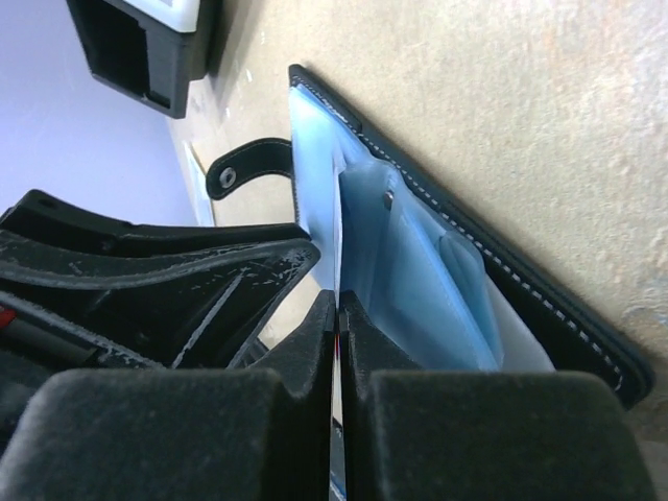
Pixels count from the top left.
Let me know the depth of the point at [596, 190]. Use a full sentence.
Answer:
The range from the camera to the point at [596, 190] is 7.7 cm.
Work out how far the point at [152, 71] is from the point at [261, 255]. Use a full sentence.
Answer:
distance from the point at [152, 71] to the point at [261, 255] is roughly 17.5 cm
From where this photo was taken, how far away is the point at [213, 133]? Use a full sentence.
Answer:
The camera is separated from the point at [213, 133] by 36.0 cm.
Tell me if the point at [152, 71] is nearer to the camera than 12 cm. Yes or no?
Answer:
no
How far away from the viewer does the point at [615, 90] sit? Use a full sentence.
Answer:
The photo places the point at [615, 90] at a depth of 6.9 cm.
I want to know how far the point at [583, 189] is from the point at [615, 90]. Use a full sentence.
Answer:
A straight line from the point at [583, 189] to the point at [615, 90] would be 1.8 cm long.
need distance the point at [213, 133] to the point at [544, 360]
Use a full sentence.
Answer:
The estimated distance from the point at [544, 360] to the point at [213, 133] is 33.7 cm.
